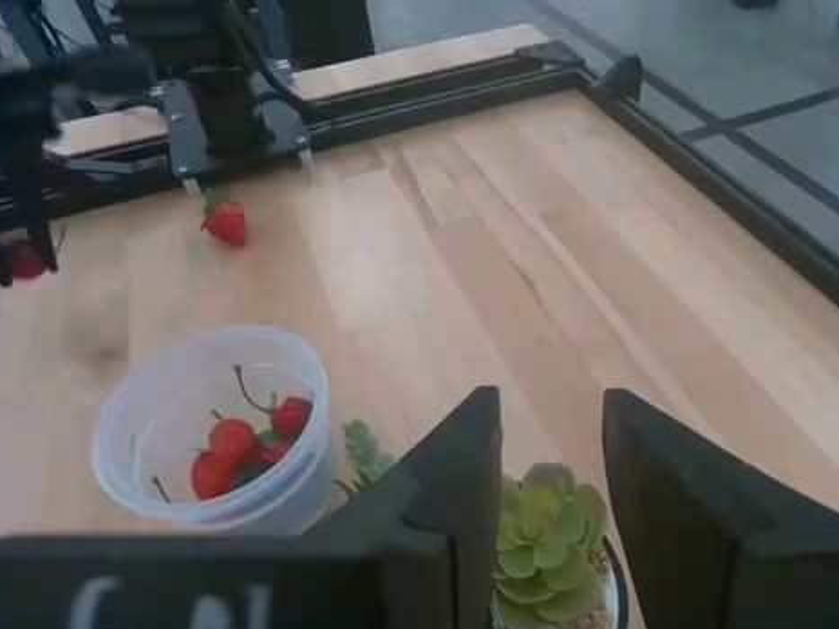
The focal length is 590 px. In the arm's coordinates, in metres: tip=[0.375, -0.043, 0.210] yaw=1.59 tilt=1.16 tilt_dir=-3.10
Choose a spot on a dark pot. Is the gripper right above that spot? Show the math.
Dark pot: at (621, 604)
Going straight down, the gripper lands: below the image
Gap right in the image: about 0.028 m
Gap up in the image: about 0.025 m
Image right, in the arm's axes = (cos(yaw), sin(yaw)) = (cos(1.59), sin(1.59)) = (-0.019, 1.000)
Image up, in the arm's axes = (-sin(yaw), cos(yaw)) = (-1.000, -0.019)
Move = gap right * image right + gap up * image up = 0.028 * (-0.019, 1.000) + 0.025 * (-1.000, -0.019) = (-0.026, 0.028) m
Target = tip + move = (0.375, -0.043) + (-0.026, 0.028) = (0.349, -0.015) m
Distance to move = sqrt((-0.026)^2 + 0.028^2) = 0.038 m
Lined up (within 0.02 m)? 0.038 >= 0.02, so no
